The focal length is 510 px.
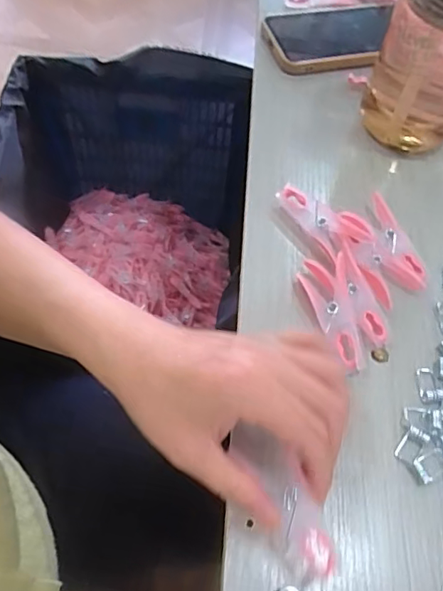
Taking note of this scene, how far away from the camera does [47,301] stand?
0.308m

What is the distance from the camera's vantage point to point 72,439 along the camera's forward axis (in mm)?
487

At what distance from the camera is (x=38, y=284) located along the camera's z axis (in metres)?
0.314

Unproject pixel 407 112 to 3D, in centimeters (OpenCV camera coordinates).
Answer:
(16.2, -15.2, 45.7)

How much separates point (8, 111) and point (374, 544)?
93.9cm

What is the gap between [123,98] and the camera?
1089mm

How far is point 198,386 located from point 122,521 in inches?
12.19

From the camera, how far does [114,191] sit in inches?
48.52

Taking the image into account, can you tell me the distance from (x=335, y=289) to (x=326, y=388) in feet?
0.371

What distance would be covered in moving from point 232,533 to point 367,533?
0.251 ft

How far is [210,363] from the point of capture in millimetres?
253

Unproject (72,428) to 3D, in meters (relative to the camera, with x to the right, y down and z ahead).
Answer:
(-0.143, 0.134, 0.496)

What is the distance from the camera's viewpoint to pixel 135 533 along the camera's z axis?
0.482 m

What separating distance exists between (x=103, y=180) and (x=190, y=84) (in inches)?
12.18

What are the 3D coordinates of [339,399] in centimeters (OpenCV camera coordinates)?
(6.0, 5.4, 25.2)

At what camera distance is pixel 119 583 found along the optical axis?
478 mm

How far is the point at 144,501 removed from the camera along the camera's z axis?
48.2 centimetres

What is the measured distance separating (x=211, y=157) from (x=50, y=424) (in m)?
0.807
